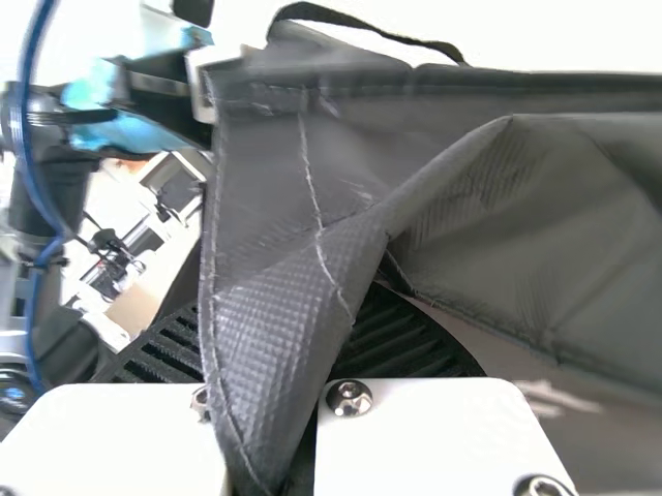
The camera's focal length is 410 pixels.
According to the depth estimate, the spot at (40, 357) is 43 cm from the camera.
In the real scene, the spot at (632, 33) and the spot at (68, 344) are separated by 69 cm, point to point.
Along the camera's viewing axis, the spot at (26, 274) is 45 cm out.
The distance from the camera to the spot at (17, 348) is 42 cm.
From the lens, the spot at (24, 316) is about 43 cm away.
